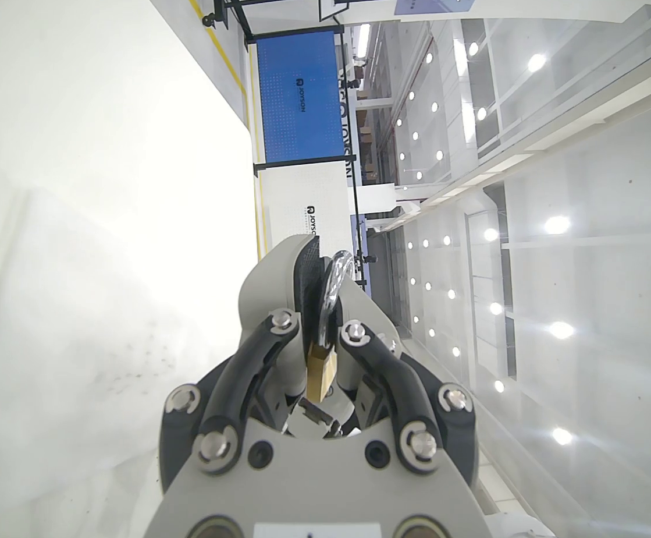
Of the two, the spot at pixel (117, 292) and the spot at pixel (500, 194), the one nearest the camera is the spot at pixel (117, 292).
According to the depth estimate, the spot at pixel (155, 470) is thirty centimetres from the camera.
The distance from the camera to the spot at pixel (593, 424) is five hundred five centimetres.
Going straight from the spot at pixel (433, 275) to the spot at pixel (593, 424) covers five hundred forty-eight centimetres.
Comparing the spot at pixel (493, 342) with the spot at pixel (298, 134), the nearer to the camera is the spot at pixel (298, 134).
